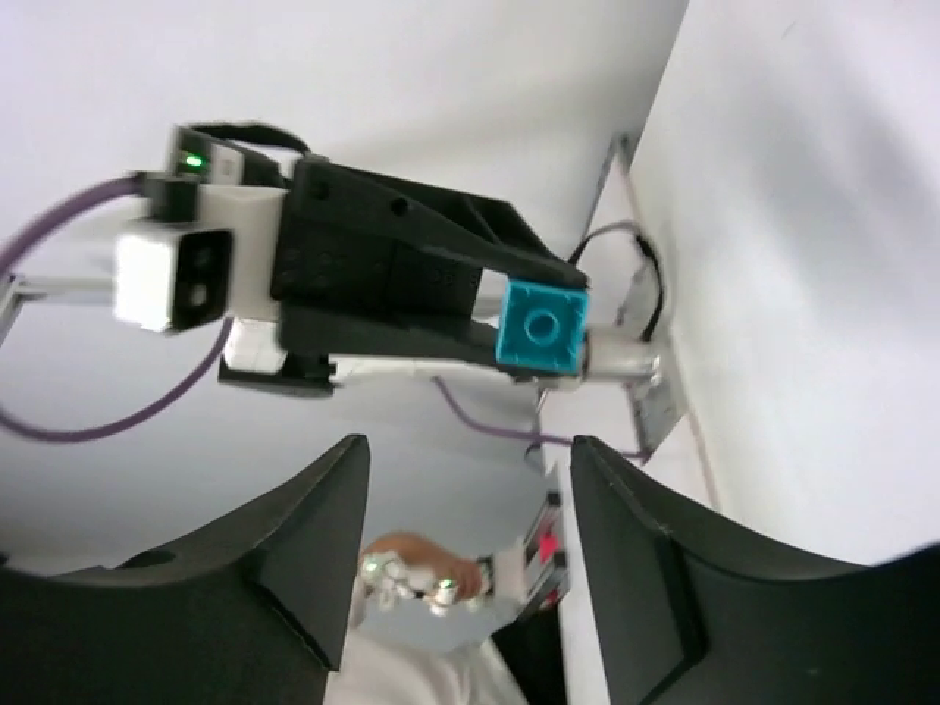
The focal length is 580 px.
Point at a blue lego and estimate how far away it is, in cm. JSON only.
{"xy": [544, 316], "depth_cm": 22.7}
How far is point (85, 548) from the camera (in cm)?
214.6
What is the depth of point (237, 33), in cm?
67.9
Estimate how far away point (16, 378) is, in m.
1.24
